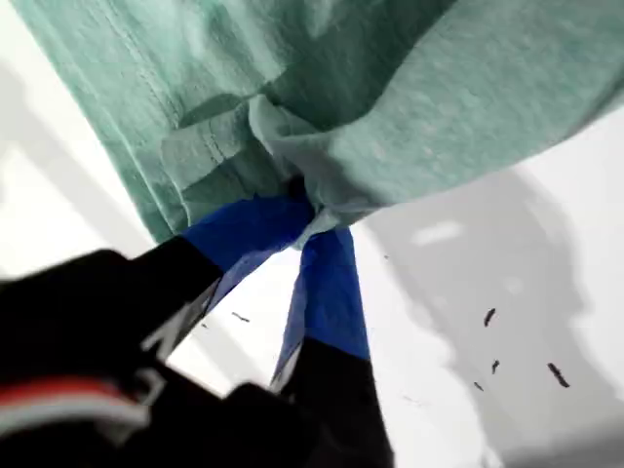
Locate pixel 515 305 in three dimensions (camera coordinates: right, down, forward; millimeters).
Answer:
(82, 28, 192)

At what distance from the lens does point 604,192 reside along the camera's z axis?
0.150m

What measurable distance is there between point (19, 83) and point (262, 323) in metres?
0.165

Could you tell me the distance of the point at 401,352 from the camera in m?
0.238

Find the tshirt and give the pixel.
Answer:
(390, 108)

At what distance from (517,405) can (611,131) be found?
14.3 cm

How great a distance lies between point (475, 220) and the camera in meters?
0.173

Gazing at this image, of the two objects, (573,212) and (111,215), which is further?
(111,215)

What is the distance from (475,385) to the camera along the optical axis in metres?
0.231

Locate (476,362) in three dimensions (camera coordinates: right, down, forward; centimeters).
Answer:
(7.7, 5.9, 22.1)

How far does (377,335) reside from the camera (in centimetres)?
23.6

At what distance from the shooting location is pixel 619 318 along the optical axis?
0.178 m

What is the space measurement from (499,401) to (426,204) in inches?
4.62

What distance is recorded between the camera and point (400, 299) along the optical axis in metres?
0.214

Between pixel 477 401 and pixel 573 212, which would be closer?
pixel 573 212

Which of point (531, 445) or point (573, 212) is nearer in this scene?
point (573, 212)

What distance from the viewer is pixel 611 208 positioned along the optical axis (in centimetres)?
15.3

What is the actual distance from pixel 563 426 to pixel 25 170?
299 millimetres
